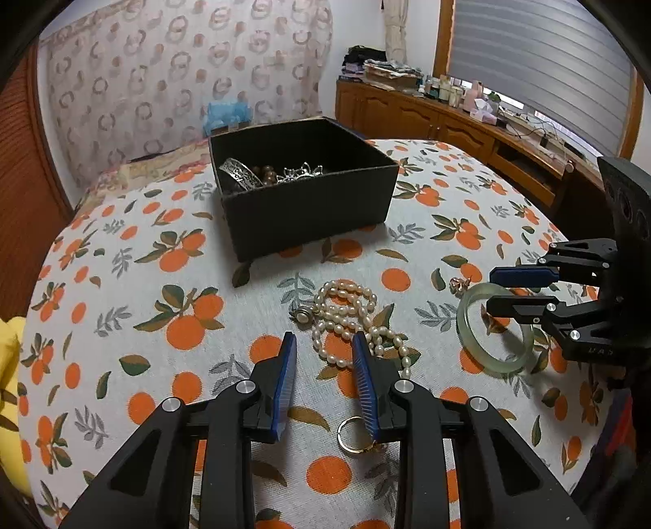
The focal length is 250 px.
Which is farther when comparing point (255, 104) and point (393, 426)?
point (255, 104)

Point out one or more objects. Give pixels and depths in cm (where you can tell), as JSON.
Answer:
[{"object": "coiled pearl necklace", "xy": [350, 318]}, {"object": "orange-printed tablecloth", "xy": [122, 261], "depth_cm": 16.7}, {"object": "black jewelry box", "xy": [309, 212], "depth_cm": 16.6}, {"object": "silver bangle", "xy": [240, 173]}, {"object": "gold ring", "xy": [354, 436]}]

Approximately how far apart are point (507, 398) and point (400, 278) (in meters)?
0.12

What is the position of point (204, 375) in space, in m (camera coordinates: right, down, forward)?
(-0.067, 0.055, 0.120)

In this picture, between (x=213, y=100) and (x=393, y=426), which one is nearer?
(x=393, y=426)

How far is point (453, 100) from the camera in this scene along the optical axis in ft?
3.94

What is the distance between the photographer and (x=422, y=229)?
211mm

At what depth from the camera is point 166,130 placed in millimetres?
1380

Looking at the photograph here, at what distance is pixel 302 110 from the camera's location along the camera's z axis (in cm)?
178.2

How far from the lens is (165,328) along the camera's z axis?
13.5 centimetres

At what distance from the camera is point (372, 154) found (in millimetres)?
190

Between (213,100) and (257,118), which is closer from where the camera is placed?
(213,100)

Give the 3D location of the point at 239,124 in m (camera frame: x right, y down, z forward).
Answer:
(-0.640, -1.143, 1.548)

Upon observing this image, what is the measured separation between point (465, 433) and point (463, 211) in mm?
243

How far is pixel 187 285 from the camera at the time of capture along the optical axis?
0.515 feet

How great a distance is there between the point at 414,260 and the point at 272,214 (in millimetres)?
110

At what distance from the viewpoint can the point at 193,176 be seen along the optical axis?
250mm

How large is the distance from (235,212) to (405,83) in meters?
1.87
